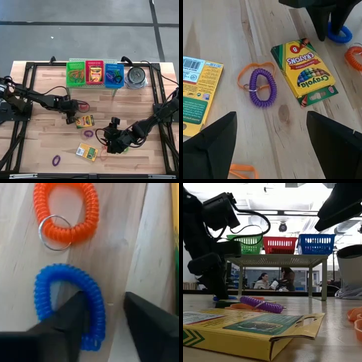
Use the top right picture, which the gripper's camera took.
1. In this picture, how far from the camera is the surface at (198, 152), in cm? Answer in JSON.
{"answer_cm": 5.4}
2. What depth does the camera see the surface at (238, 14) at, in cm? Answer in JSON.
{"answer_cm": 31.1}
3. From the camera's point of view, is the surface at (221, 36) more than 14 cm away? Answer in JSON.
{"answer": true}
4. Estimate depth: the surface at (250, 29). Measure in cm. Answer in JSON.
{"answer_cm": 29.9}
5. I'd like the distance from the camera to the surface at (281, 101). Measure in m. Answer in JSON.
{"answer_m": 0.246}
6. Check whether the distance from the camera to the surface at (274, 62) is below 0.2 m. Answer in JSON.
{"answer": false}
